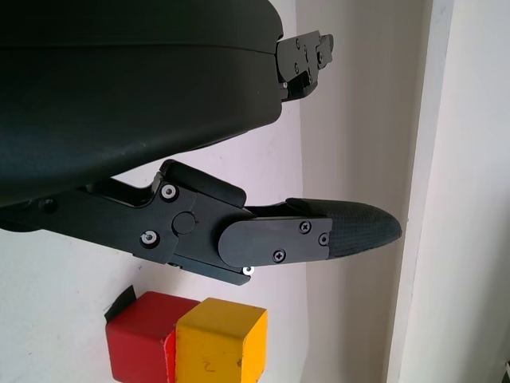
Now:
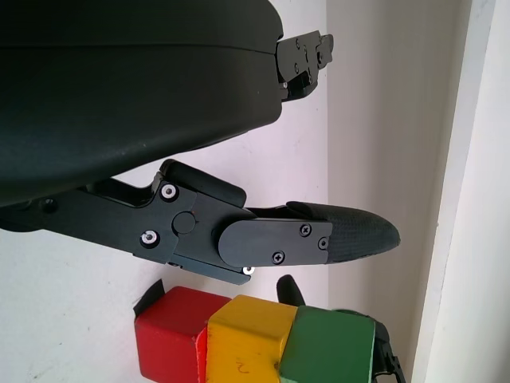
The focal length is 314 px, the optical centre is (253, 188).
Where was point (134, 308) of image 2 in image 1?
[105, 314]
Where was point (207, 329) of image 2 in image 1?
[175, 332]
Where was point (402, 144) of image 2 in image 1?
[373, 143]
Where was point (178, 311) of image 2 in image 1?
[149, 316]
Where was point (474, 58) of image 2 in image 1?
[436, 62]
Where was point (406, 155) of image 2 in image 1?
[377, 154]
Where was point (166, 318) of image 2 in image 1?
[136, 323]
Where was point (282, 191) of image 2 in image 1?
[255, 194]
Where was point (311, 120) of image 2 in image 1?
[284, 123]
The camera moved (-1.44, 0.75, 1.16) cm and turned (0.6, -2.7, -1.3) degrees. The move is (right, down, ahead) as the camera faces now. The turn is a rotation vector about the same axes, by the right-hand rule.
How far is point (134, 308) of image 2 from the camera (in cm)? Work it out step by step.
In image 1: (105, 314)
Lens distortion: small
Without the rotation = (105, 314) rotated by (-0.6, 2.7, 1.3) degrees = (119, 312)
Shift in x = 119 - 134 = -15 px
Pixels from centre = 119 - 253 = -134 px
Depth = (focal length * move right - pixels from centre * move ahead) / shift = (314 * (-1.44) - (-134) * 1.16) / (-15) = (-452.16 - (-155.44)) / (-15) = -296.72 / (-15) = 19.8 cm
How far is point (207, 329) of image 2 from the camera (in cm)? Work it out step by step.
In image 1: (175, 332)
Lens distortion: small
Without the rotation = (175, 332) rotated by (-0.6, 2.7, 1.3) degrees = (187, 333)
Shift in x = 187 - 207 = -20 px
Pixels from centre = 187 - 253 = -66 px
Depth = (focal length * move right - pixels from centre * move ahead) / shift = (314 * (-1.44) - (-66) * 1.16) / (-20) = (-452.16 - (-76.56)) / (-20) = -375.6 / (-20) = 18.8 cm
